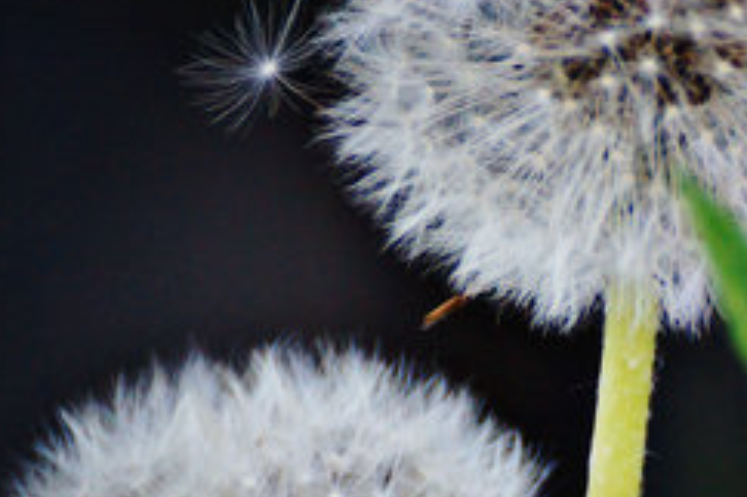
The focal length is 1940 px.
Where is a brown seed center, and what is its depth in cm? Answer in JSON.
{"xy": [643, 26], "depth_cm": 14.7}
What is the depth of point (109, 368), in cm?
16.0
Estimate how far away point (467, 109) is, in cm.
15.3
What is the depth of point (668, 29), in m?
0.147
